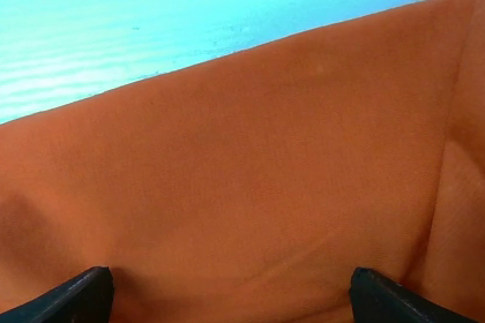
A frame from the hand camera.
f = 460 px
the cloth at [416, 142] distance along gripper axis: 0.024 m
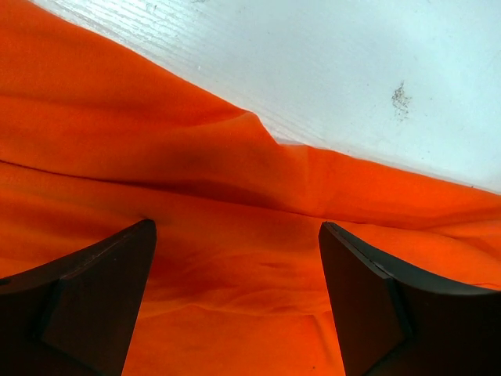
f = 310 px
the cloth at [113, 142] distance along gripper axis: 0.022 m
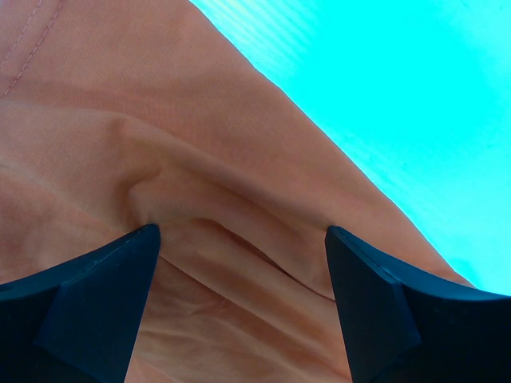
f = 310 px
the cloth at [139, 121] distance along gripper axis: 0.026 m
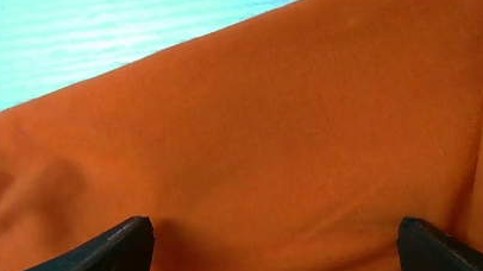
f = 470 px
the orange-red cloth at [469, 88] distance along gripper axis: 0.027 m
